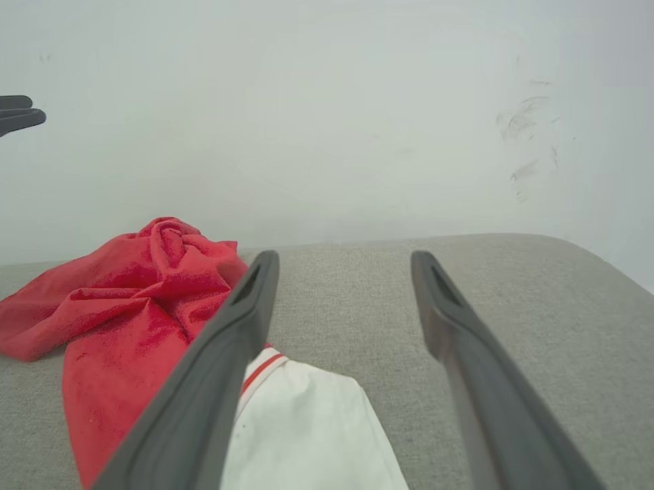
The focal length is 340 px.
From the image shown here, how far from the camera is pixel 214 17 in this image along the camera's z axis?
0.456 metres

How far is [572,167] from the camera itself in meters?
0.548

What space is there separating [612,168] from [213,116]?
2.238 ft

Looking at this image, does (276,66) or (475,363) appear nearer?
(475,363)

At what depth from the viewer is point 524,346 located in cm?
24.2

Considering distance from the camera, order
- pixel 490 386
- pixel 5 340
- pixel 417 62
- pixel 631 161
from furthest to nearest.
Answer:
1. pixel 631 161
2. pixel 417 62
3. pixel 5 340
4. pixel 490 386

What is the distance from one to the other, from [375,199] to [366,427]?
0.435 m

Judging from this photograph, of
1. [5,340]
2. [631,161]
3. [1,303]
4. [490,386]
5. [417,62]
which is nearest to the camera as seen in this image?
[490,386]

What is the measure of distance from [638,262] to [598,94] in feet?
1.243

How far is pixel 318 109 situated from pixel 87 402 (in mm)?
456

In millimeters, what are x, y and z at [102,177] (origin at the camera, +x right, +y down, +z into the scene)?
(-379, -114, 564)

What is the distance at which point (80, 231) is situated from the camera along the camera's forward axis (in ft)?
2.009

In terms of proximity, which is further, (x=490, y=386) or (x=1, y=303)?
(x=1, y=303)

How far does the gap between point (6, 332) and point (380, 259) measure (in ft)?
1.129

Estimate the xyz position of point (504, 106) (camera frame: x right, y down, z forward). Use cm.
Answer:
(28.0, -21.9, 50.4)

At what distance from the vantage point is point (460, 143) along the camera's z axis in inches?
20.96

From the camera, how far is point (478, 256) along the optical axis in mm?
366

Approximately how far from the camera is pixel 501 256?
0.364m

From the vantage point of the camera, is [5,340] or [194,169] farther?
[194,169]

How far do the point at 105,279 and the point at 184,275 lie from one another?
85 mm

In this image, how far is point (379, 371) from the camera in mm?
229

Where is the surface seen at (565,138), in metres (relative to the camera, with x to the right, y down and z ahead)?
(0.396, -0.178, 0.525)

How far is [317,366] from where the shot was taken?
236 millimetres
